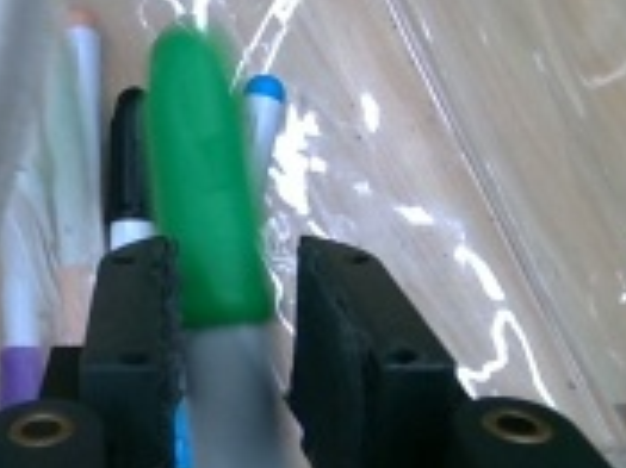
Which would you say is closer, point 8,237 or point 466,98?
point 8,237

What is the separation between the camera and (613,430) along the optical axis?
11.38 inches

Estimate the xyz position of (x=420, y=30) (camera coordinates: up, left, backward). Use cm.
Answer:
(7.6, -3.8, -30.3)

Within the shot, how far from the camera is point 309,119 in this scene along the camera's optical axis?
0.28m

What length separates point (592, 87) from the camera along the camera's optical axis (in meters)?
0.32

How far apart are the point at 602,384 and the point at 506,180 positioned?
7.8cm

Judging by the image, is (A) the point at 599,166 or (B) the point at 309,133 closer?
(B) the point at 309,133

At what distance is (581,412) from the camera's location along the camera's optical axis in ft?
0.94

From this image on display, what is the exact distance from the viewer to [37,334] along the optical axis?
22.9cm

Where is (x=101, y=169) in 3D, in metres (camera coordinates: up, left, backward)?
(0.021, 0.069, -0.248)

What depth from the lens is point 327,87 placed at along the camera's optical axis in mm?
288

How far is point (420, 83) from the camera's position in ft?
0.98

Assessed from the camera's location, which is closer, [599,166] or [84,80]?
[84,80]

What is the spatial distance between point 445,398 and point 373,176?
0.21m

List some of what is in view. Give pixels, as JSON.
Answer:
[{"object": "green-capped marker", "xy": [209, 176]}]

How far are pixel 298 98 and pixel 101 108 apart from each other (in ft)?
0.23

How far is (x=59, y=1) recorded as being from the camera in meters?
0.27

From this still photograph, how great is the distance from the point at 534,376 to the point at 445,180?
7.5 cm
